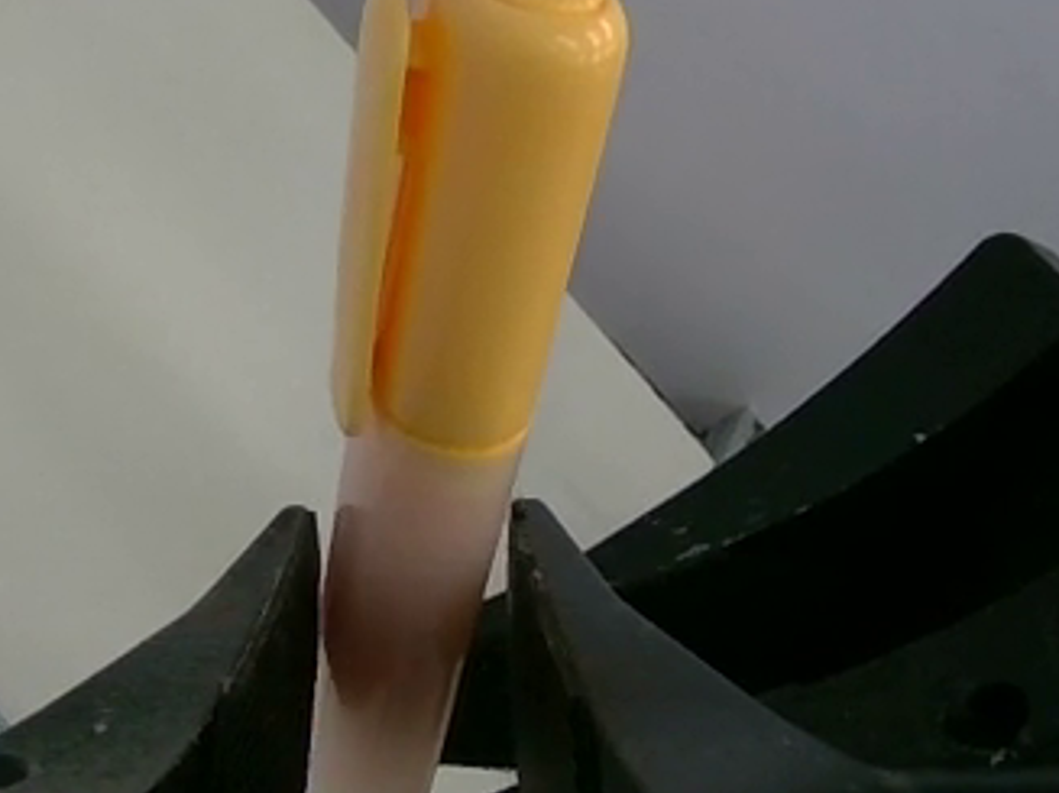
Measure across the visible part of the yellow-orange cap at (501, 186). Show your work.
True size ≈ 1.9 cm
Endpoints: (352, 158), (587, 203)
Size in pixels = √((587 − 352)² + (203 − 158)²) = 239 px
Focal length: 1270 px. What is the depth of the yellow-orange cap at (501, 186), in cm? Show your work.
Depth = focal length × true size ÷ size in pixels = 1270 × 1.9 ÷ 239 = 10.1 cm
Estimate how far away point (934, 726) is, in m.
0.145
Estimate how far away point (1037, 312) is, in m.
0.168
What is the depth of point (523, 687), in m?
0.116
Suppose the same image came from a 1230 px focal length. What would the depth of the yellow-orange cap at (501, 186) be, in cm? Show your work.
Depth = focal length × true size ÷ size in pixels = 1230 × 1.9 ÷ 239 = 9.8 cm
